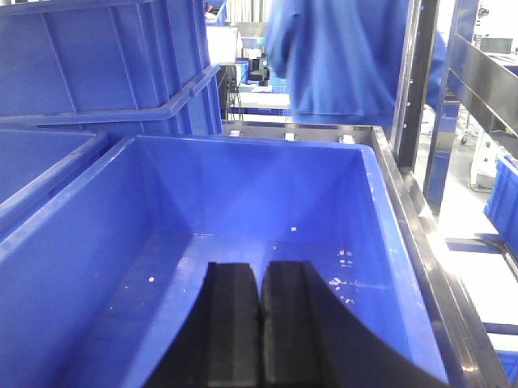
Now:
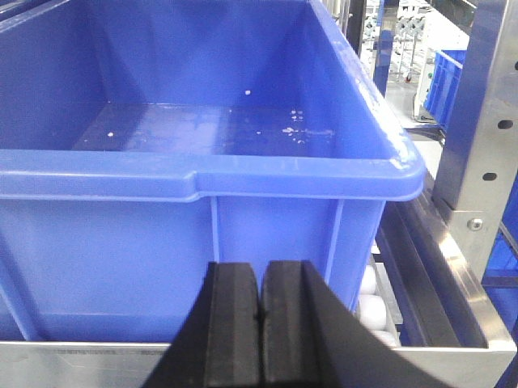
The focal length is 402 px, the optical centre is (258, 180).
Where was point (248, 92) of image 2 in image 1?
[294, 229]
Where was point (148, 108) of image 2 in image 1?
[193, 241]
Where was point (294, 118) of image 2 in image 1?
[342, 262]
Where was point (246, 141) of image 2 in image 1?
hidden
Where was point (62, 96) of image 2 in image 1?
[108, 250]
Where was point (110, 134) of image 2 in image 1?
[151, 279]
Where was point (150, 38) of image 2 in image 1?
[199, 176]
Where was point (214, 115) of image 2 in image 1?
[257, 253]
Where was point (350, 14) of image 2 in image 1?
[404, 126]
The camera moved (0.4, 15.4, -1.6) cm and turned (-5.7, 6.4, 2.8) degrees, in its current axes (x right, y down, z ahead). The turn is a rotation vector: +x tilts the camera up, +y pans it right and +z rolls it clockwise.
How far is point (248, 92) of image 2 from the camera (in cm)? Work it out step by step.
Match in image 1: (294, 229)
Lens distortion: small
With the camera's turn undone = (294, 229) rotated by (5.7, -6.4, -2.8) degrees = (250, 188)
Shift in y = 188 - 92 = 96 px
Pixels from centre = 188 - 180 = 8 px
Depth = (focal length * move down - pixels from centre * move ahead) / shift = (402 * 15.4 - 8 * (-1.6)) / 96 = (6190.8 - (-12.8)) / 96 = 6203.6 / 96 = 64.6 cm
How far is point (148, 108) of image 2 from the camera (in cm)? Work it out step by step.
Match in image 1: (193, 241)
Lens distortion: small
With the camera's turn undone = (193, 241) rotated by (5.7, -6.4, -2.8) degrees = (149, 206)
Shift in y = 206 - 108 = 98 px
Pixels from centre = 206 - 180 = 26 px
Depth = (focal length * move down - pixels from centre * move ahead) / shift = (402 * 15.4 - 26 * (-1.6)) / 98 = (6190.8 - (-41.6)) / 98 = 6232.4 / 98 = 63.6 cm
